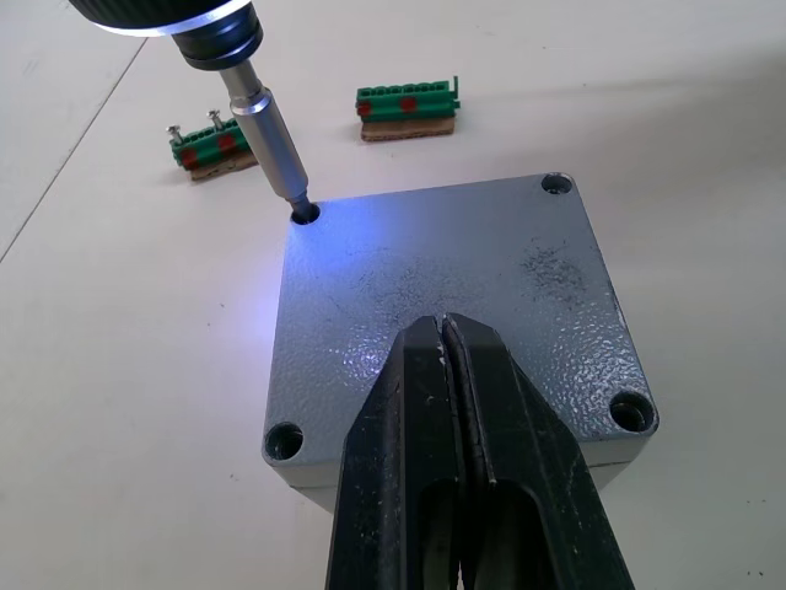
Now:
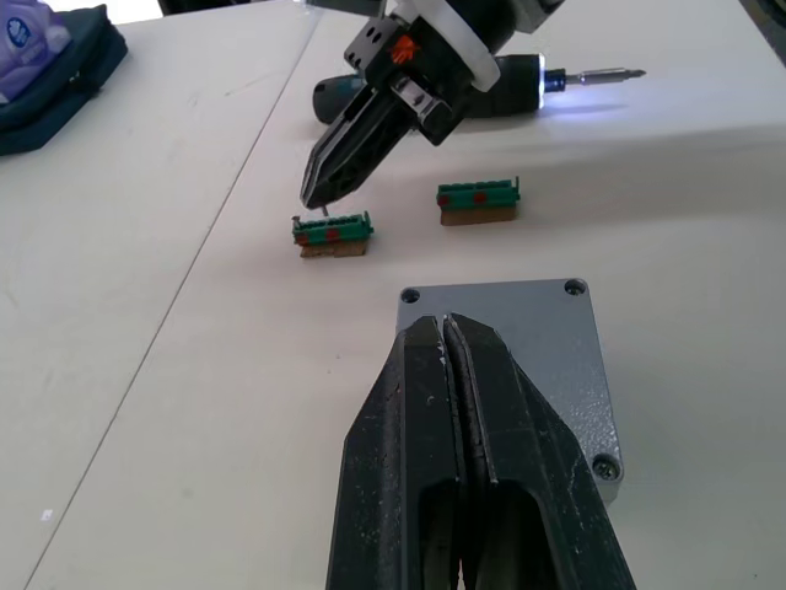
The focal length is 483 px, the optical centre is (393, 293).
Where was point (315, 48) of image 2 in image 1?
out of view
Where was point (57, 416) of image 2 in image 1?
out of view
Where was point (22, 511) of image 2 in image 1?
out of view
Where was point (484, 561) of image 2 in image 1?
on the gripper
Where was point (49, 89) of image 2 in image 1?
out of view
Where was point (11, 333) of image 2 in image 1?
out of view
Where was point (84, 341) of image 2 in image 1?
out of view
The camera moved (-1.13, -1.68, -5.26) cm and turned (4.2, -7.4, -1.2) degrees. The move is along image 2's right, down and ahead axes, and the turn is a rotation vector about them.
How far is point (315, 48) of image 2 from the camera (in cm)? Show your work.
In image 1: out of view, so can't triangulate
Depth ≈ 49.0 cm
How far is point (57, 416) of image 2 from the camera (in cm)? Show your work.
In image 1: out of view, so can't triangulate
Depth ≈ 27.3 cm
